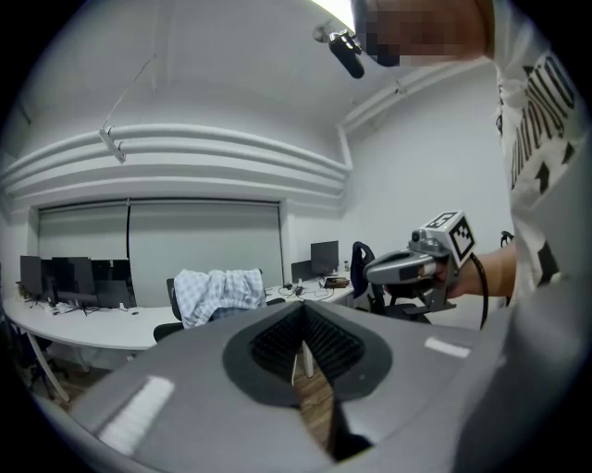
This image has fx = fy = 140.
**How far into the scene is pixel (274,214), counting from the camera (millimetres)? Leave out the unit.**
1671

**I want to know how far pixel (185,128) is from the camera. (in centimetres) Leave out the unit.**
58.9

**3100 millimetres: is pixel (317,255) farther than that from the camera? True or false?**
false

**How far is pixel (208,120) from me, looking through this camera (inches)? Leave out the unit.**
41.0

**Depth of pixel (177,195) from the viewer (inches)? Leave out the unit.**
41.2

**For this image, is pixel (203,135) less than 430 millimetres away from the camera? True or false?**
false

